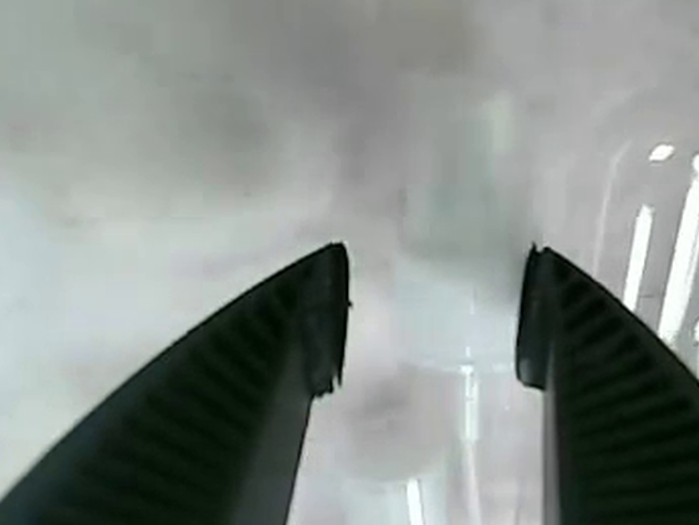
distance from the surface at (211, 106) to the surface at (327, 357) - 4.9 centimetres.
distance from the surface at (627, 13) to the surface at (596, 434) - 9.3 centimetres.
distance from the surface at (114, 357) to the surface at (248, 461) - 7.7 centimetres.
